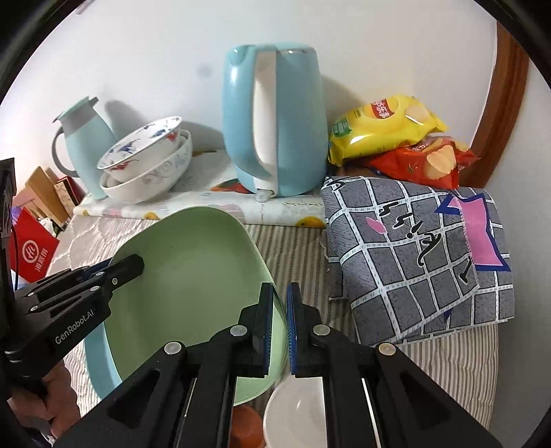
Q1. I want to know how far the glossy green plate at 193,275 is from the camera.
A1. ~16 centimetres.

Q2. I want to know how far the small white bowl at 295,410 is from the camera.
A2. ~13 centimetres.

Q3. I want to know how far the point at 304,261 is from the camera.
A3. ~25 centimetres.

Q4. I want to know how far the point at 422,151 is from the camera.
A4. ~21 centimetres.

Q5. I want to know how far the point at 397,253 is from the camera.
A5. ~19 centimetres.

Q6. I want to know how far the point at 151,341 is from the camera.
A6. ~14 centimetres.

